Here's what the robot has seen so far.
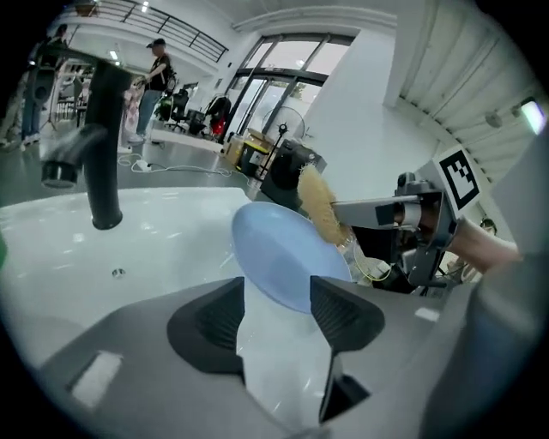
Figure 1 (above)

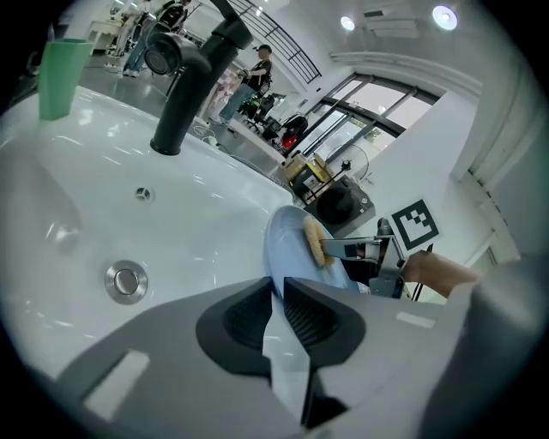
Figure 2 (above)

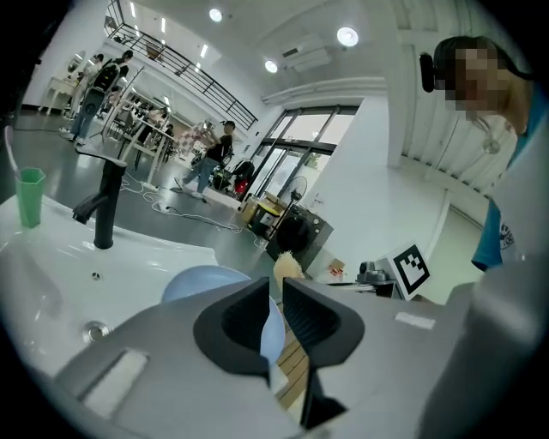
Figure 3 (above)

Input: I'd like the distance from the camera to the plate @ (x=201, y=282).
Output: 0.24 metres or so.
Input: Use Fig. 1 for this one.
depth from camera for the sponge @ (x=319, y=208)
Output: Depth: 0.14 metres.
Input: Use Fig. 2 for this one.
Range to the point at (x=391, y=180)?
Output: Close to 1.69 metres.
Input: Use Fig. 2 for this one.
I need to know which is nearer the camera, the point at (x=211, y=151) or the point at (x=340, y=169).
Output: The point at (x=211, y=151) is nearer.
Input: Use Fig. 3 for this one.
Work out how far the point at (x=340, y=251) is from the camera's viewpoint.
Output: Around 1.96 metres.
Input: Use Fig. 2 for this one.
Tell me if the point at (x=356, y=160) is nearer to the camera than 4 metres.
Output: Yes
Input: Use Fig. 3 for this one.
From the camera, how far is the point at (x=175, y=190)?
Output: Close to 1.79 metres.
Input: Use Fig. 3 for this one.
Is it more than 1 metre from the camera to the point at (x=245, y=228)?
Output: Yes
